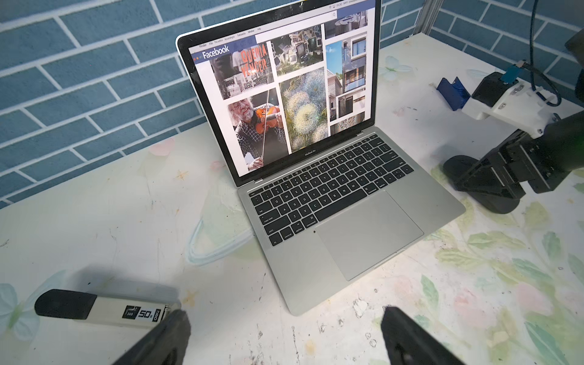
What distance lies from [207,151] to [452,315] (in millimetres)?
469

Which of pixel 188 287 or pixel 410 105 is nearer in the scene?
pixel 188 287

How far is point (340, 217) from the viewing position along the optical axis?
324mm

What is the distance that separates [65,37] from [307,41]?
35.2 centimetres

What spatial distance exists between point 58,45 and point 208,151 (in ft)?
0.81

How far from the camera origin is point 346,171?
369mm

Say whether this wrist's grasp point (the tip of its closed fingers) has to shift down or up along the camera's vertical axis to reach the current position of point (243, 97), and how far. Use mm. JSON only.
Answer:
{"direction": "up", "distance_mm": 181}

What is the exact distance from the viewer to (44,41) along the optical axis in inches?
11.47

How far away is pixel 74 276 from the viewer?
311 mm

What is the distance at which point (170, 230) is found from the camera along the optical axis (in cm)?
34.1

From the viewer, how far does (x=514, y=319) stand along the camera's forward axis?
25.4cm

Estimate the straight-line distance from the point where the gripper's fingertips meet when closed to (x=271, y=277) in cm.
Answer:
20.8

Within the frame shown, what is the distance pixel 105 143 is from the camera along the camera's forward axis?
1.359 ft

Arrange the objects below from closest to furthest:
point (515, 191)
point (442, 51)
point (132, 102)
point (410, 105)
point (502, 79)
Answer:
1. point (502, 79)
2. point (515, 191)
3. point (132, 102)
4. point (410, 105)
5. point (442, 51)

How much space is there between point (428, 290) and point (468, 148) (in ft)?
0.92

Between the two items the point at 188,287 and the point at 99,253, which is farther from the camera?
the point at 99,253

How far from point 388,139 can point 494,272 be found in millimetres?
250

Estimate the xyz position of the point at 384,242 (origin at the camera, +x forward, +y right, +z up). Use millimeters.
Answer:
(302, 146, -65)

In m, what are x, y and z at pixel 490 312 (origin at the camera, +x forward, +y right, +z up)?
(0.259, 0.261, -0.138)

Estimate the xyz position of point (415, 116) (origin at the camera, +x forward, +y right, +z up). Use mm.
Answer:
(439, 280, 159)

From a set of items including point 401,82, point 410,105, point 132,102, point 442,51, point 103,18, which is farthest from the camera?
point 442,51

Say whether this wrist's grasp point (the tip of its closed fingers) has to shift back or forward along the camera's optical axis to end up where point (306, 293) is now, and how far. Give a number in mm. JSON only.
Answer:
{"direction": "forward", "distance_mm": 181}

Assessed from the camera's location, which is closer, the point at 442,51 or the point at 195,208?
the point at 195,208

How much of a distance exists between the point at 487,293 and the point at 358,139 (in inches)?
11.37

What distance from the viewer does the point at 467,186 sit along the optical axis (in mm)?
327

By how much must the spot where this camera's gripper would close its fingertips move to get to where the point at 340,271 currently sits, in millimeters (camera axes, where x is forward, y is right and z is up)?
(191, 77, -49)

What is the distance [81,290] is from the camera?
0.30m
